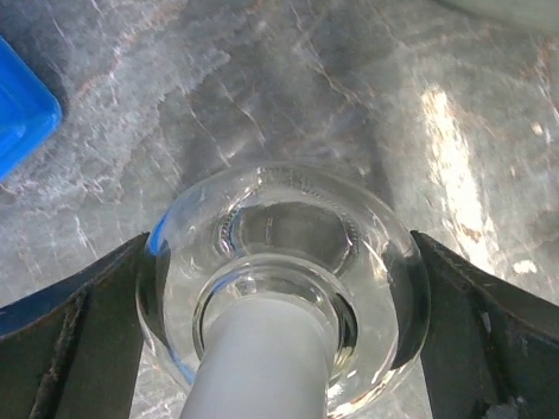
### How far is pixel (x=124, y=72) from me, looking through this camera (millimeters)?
About 153 mm

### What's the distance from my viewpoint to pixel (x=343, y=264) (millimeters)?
About 114 mm

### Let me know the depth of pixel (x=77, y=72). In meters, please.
About 0.154 m

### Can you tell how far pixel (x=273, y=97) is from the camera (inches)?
About 6.0 in

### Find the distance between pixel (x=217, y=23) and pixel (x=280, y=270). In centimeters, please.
About 8.4 cm

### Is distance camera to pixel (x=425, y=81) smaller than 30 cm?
Yes

